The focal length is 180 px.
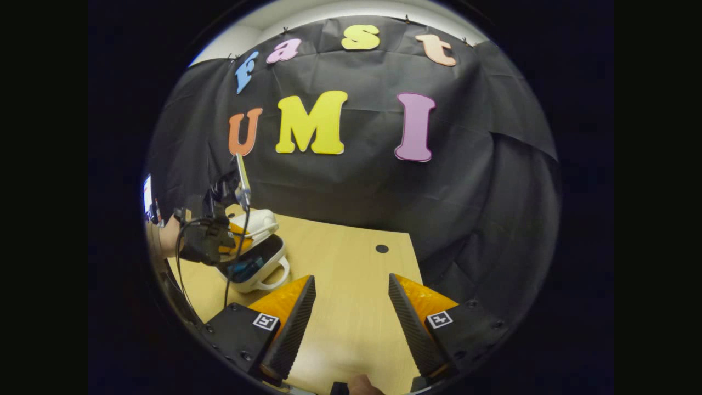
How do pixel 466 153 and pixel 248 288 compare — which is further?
pixel 466 153

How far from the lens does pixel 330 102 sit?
62.5 cm

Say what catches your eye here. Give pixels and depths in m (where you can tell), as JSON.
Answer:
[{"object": "small white suitcase", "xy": [258, 274]}, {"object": "wooden table", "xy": [351, 241], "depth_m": 0.757}]

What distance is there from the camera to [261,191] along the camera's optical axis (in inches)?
34.46

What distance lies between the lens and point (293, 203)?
2.859 feet

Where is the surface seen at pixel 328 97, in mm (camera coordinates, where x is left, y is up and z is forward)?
(81, 563, 614)

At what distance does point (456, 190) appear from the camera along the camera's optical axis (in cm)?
69.7

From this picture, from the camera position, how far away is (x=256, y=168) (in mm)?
828

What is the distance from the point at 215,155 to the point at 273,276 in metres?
0.995

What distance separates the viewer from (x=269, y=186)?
2.797 ft

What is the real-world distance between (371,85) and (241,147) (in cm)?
76.0

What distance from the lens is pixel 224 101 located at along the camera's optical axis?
69.9cm

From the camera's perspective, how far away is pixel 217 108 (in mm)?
729

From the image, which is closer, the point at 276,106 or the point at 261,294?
the point at 261,294

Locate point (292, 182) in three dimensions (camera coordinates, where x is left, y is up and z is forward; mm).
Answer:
(262, 170, 819)

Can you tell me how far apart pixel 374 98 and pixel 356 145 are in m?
0.245

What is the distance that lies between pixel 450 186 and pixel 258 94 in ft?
3.622

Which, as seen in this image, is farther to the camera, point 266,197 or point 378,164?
point 266,197
